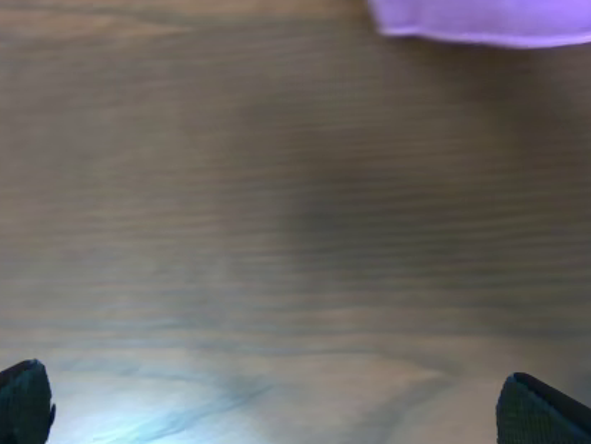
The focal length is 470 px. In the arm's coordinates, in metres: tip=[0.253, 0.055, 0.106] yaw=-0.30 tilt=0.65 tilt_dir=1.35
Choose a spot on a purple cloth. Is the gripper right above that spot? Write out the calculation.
Purple cloth: at (513, 15)
Spot straight below the gripper: (288, 370)
Gap right in the picture ≈ 0.108 m
Gap up in the picture ≈ 0.163 m
Picture right, in the arm's axes = (cos(yaw), sin(yaw)) = (cos(-0.30), sin(-0.30)) = (0.955, -0.296)
Picture up, in the arm's axes = (-sin(yaw), cos(yaw)) = (0.296, 0.955)
Move = gap right × picture right + gap up × picture up = 0.108 × (0.955, -0.296) + 0.163 × (0.296, 0.955) = (0.151, 0.124) m
New position = tip + move = (0.253, 0.055) + (0.151, 0.124) = (0.404, 0.179) m
Length of the move = √(0.151² + 0.124²) = 0.195 m
Lined up (within 0.02 m)? 0.195 ≥ 0.02, so no
